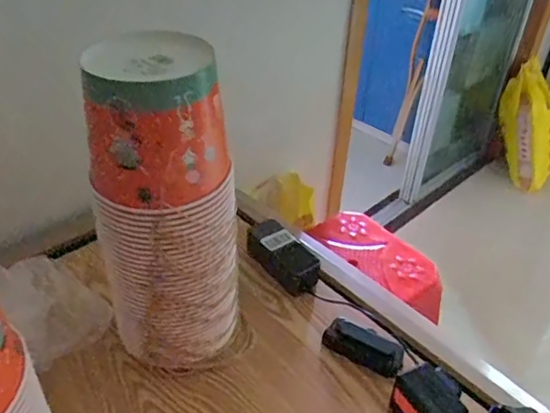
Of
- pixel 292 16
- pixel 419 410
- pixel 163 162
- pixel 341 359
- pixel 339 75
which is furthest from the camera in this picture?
pixel 339 75

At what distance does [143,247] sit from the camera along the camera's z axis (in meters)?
0.579

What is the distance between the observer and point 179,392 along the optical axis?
68.1 cm

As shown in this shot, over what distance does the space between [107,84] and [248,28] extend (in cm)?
131.3

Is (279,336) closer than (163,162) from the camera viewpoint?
No

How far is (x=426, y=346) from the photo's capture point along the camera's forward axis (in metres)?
0.749

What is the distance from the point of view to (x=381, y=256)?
3.773 feet

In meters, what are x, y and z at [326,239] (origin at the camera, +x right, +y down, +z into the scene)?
(0.115, 0.074, 1.191)

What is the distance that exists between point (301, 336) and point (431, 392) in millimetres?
200

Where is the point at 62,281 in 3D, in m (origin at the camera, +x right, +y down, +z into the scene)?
(-0.300, 0.106, 0.757)

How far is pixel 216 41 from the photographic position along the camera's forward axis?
174.6 cm

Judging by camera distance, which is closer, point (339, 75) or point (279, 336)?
point (279, 336)

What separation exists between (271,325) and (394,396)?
20.6 centimetres

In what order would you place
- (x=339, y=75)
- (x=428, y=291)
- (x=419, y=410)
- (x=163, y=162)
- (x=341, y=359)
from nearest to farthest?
(x=163, y=162), (x=419, y=410), (x=341, y=359), (x=428, y=291), (x=339, y=75)

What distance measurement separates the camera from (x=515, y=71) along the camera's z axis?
7.520ft

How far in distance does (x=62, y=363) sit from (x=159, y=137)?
14.14 inches

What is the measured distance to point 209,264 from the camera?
62.1cm

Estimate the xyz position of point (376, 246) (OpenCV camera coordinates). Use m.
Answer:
(0.222, 0.087, 1.170)

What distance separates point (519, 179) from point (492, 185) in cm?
11.8

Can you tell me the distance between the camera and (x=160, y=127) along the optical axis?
50.9 cm

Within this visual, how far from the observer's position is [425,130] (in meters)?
2.386

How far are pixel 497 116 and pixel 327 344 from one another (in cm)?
190.6

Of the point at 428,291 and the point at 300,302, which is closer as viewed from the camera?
the point at 300,302
